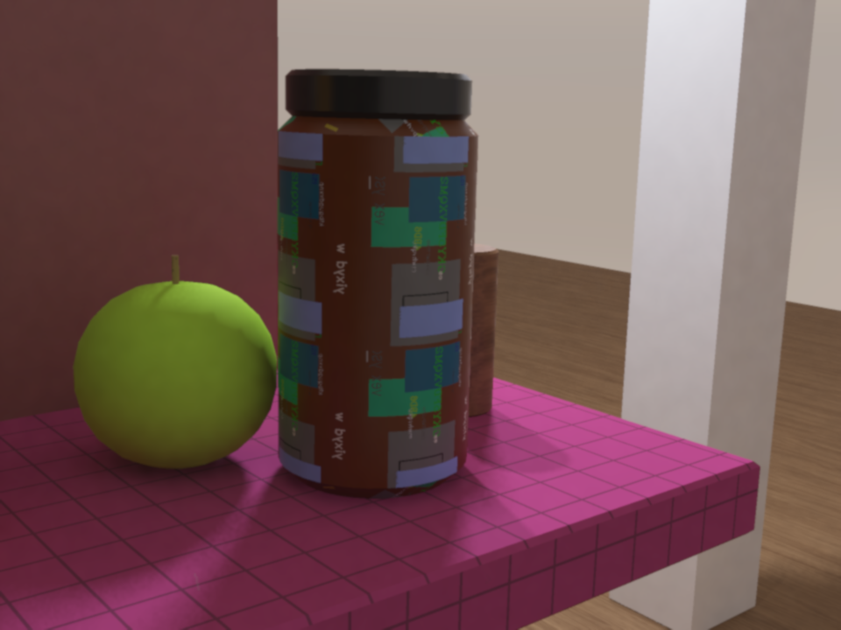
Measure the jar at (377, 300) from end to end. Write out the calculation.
Actual size: about 13.9 cm
Opposite edges: (377, 70), (377, 498)
Apparent size = 498 - 70 = 428 px
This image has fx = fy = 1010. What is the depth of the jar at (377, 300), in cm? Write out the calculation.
Depth = focal length * actual size / apparent size = 1010 * 13.9 / 428 = 32.8 cm
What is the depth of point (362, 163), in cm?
31.4
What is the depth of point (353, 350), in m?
0.327
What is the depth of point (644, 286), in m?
1.814
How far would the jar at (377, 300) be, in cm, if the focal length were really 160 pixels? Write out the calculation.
Depth = focal length * actual size / apparent size = 160 * 13.9 / 428 = 5.2 cm
